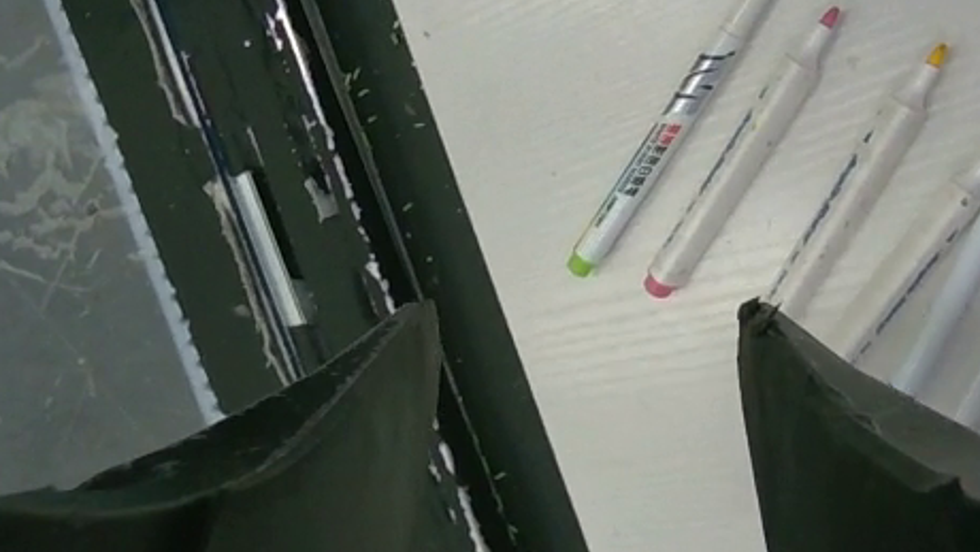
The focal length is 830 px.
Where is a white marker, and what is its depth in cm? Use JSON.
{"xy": [761, 131], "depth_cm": 26.2}
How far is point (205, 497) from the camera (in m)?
0.066
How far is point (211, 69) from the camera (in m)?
0.351
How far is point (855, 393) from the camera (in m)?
0.100
